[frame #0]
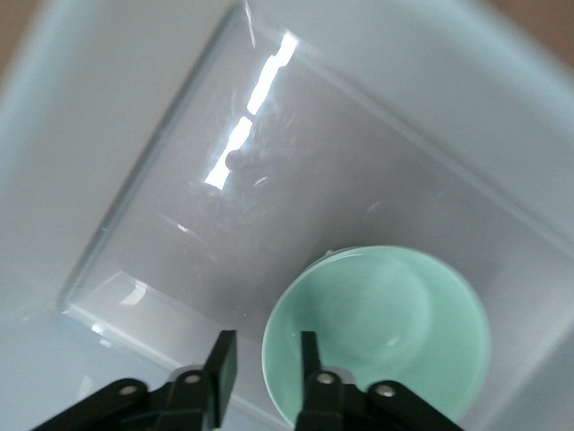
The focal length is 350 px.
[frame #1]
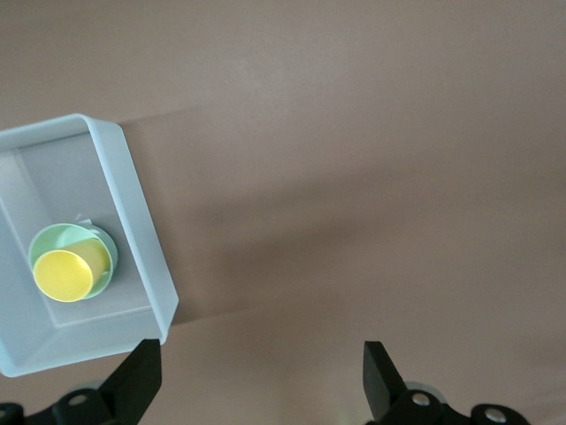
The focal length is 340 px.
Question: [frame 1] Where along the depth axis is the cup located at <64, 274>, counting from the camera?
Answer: 470mm

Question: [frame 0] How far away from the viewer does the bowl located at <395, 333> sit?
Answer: 228mm

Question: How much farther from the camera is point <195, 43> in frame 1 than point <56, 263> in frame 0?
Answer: 271mm

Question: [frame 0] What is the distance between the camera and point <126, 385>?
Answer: 109mm

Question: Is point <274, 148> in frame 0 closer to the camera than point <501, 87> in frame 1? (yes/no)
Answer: yes

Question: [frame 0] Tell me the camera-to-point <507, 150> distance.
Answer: 211mm

